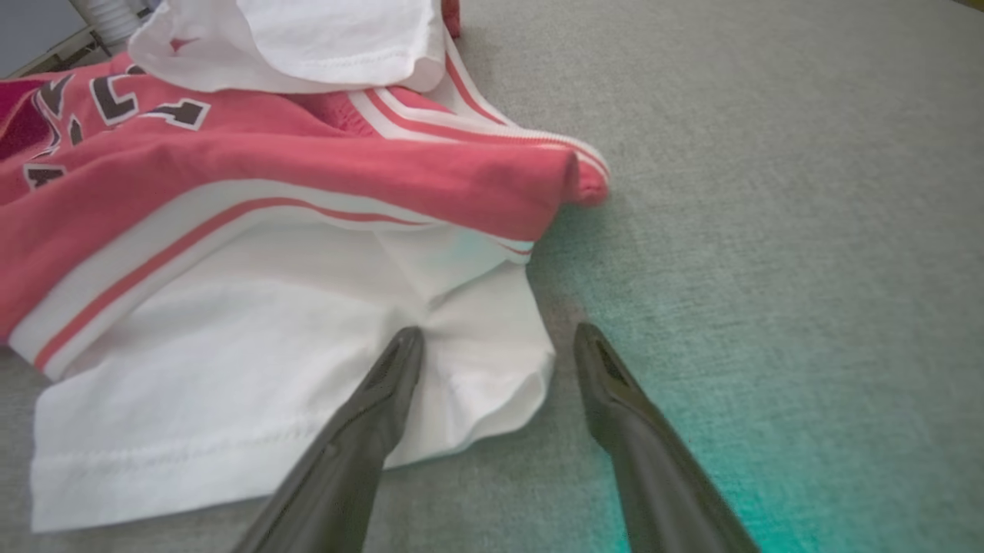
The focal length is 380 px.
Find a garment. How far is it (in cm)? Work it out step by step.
Pixel: (217, 44)
Endpoints: (129, 46), (443, 46)
Size in pixels = 443 - 129 = 314 px
Real size ~ 11.9 cm
Depth = focal length * real size / size in pixels = 380 * 11.9 / 314 = 14.4 cm
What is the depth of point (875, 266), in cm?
9.9
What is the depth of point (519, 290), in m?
0.103
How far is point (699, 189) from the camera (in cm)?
11.9
